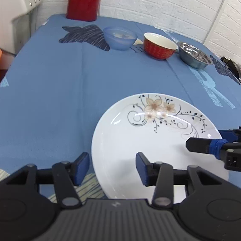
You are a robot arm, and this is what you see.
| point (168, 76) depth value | 15 inches |
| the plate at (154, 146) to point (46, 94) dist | 8 inches |
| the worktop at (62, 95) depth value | 10 inches |
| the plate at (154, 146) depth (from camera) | 8 inches |
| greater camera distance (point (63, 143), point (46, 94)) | point (46, 94) |
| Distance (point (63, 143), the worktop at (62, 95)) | 4 inches |
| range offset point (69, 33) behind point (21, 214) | 15 inches |
